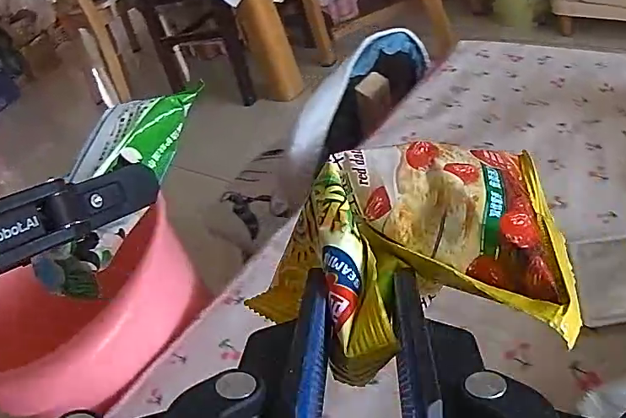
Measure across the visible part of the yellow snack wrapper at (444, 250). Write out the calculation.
Real size ≈ 7.4 cm
Opposite edges: (273, 281), (559, 231)
Size in pixels = √((559 - 273)² + (281 - 231)²) = 290 px
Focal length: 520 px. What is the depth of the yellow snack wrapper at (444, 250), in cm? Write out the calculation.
Distance = focal length · real size / size in pixels = 520 · 7.4 / 290 = 13.3 cm
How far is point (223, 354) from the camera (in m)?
0.285
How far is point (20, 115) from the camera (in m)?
2.313
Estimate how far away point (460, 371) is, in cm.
8.3
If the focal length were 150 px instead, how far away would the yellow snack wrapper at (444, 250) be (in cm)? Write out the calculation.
Distance = focal length · real size / size in pixels = 150 · 7.4 / 290 = 3.8 cm
